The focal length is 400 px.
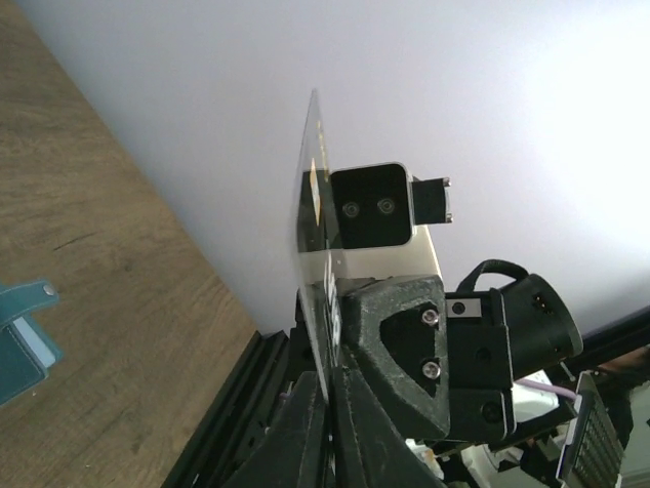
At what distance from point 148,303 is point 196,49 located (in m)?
0.405

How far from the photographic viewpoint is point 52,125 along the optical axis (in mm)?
519

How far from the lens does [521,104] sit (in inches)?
23.80

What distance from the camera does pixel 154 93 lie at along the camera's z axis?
25.91 inches

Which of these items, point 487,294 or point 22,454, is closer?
point 487,294

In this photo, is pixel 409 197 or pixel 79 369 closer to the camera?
pixel 409 197

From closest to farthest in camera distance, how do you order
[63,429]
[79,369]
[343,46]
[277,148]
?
[63,429]
[79,369]
[343,46]
[277,148]

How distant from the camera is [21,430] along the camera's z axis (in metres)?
0.309

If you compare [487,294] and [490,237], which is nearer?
[487,294]

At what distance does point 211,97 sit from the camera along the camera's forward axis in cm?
64.9

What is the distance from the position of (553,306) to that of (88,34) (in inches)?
29.96

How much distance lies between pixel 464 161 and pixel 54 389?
1.962 ft

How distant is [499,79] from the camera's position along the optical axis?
597mm

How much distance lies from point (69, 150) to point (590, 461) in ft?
3.046

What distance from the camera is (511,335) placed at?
234 millimetres

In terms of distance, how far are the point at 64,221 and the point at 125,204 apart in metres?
0.115

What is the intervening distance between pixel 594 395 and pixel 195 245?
2.284 ft

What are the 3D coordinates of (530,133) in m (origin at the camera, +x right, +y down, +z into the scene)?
(0.318, -0.170, 0.615)

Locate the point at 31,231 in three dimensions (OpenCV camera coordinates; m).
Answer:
(-0.301, -0.013, 0.409)

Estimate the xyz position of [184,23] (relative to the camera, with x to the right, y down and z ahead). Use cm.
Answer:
(-22.0, -34.5, 62.5)

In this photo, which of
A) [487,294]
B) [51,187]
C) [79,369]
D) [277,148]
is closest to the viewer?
[487,294]

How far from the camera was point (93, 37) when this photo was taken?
0.648m

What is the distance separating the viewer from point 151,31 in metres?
0.635
